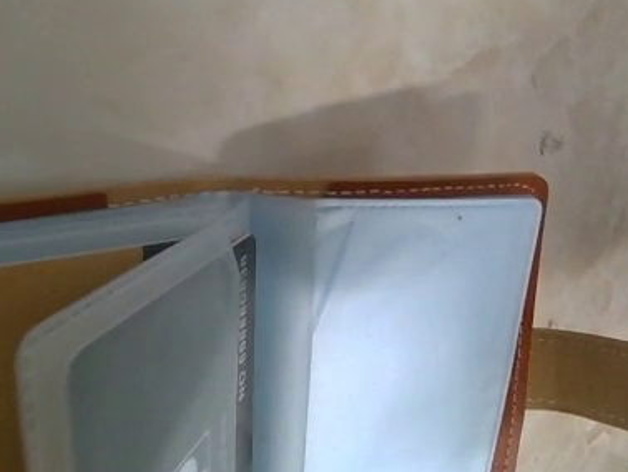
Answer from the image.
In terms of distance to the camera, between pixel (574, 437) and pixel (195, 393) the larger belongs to pixel (574, 437).
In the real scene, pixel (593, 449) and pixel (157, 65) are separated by 28 centimetres, point to point.
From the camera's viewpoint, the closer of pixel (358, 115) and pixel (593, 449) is pixel (358, 115).
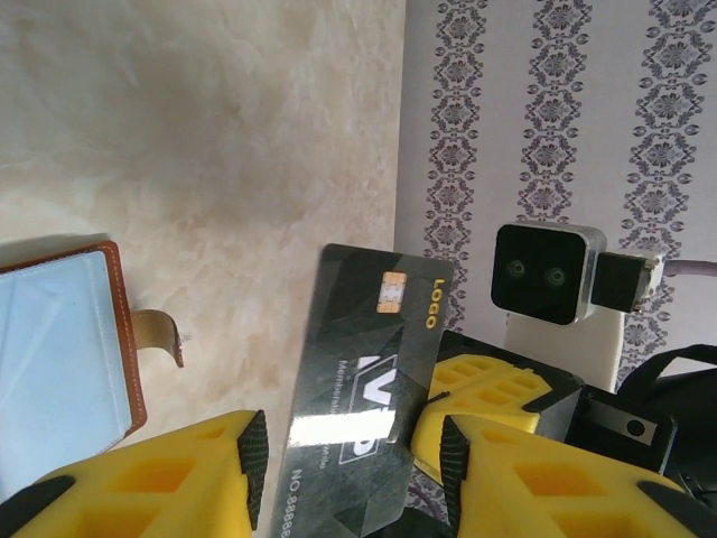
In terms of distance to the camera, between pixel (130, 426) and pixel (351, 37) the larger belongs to pixel (351, 37).
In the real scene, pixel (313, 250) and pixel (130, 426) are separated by 23 centimetres, point to point.
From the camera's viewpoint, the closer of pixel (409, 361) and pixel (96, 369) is pixel (409, 361).
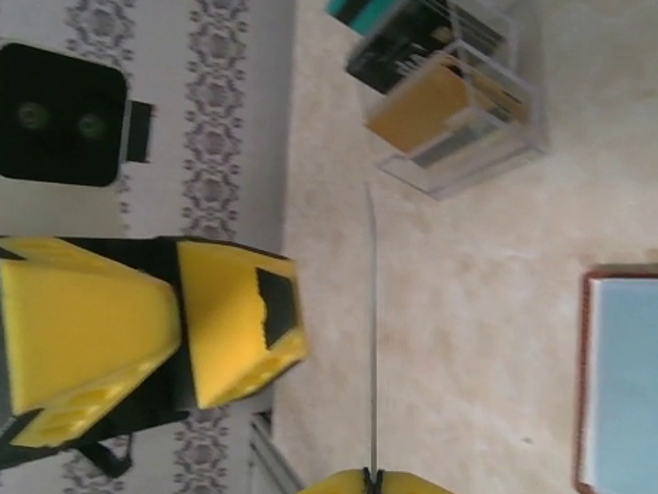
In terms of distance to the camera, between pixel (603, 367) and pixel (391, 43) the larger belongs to pixel (391, 43).
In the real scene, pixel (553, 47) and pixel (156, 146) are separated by 54 centimetres, point to point.
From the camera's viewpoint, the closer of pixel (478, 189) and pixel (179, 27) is pixel (478, 189).
